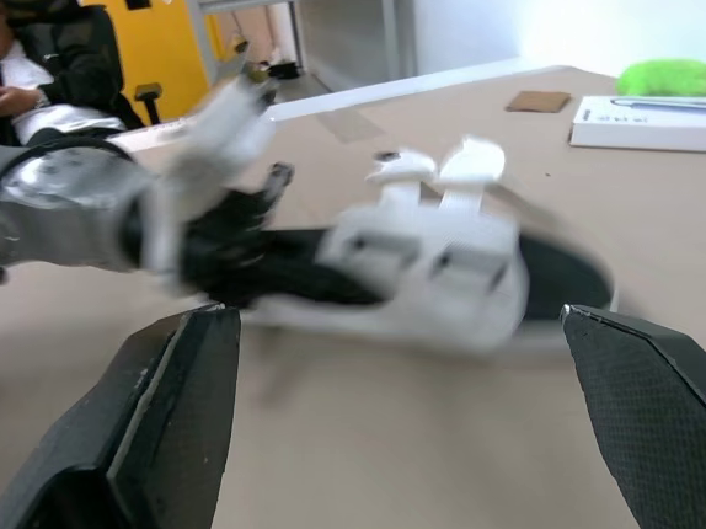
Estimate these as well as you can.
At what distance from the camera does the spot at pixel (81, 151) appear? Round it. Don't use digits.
Twenty-seven centimetres

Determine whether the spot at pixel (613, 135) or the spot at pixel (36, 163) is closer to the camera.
The spot at pixel (36, 163)

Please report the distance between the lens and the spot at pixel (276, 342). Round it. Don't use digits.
Twenty-nine centimetres

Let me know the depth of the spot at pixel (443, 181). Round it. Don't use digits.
Thirty-two centimetres

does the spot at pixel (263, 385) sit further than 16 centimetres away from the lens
Yes

